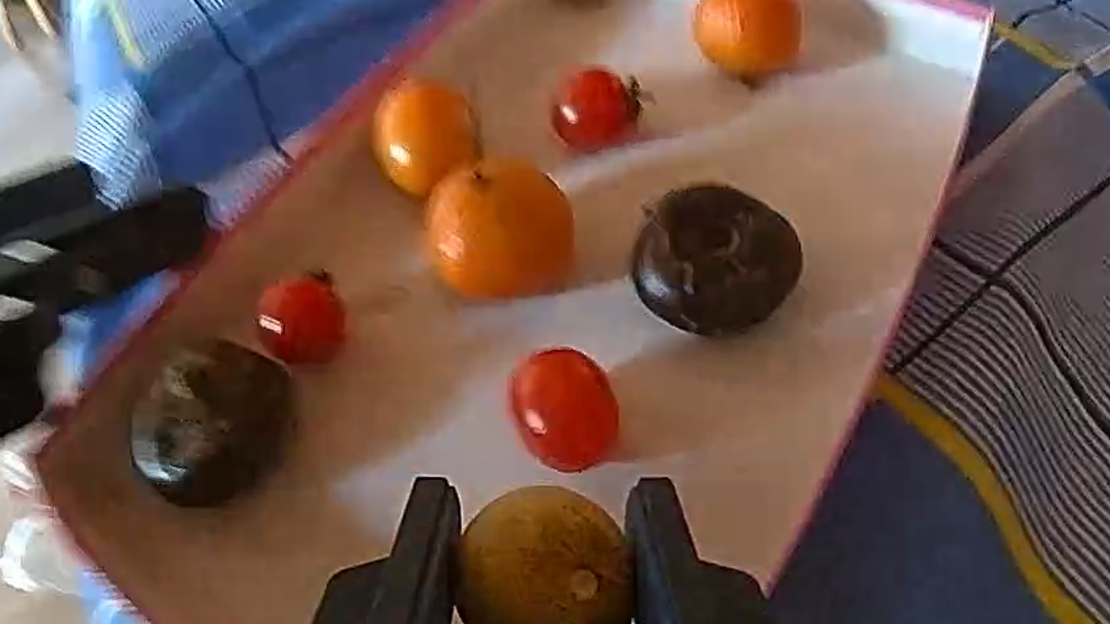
From the camera's viewpoint, does the pink-rimmed tray seen at (x=845, y=143) sit closer or farther than the round tan fruit seen at (x=539, y=563)? farther
Tell me whether the orange seen at (x=495, y=214) is left or right of the pink-rimmed tray seen at (x=845, y=143) in the image. left
To drag the round tan fruit seen at (x=539, y=563) across to the pink-rimmed tray seen at (x=845, y=143), does it go up or down in the image? up
Pick the pink-rimmed tray seen at (x=845, y=143) as your reference: is the round tan fruit seen at (x=539, y=563) to the left or to the right in the frame? left
